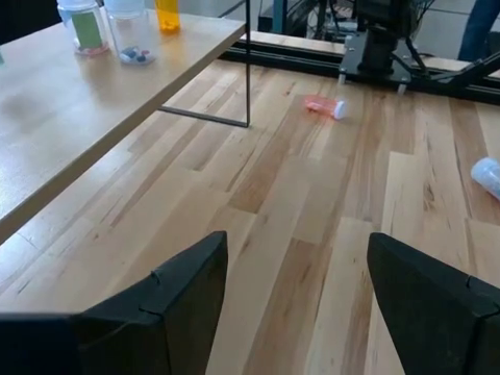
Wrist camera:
What sign is the orange bottle at (166, 16)'s horizontal offset from centre if rightward counts as positive, negative or positive?
Answer: negative
If the orange bottle at (166, 16) had to be moved to sit on the centre marker, should it go right or left?
Answer: right
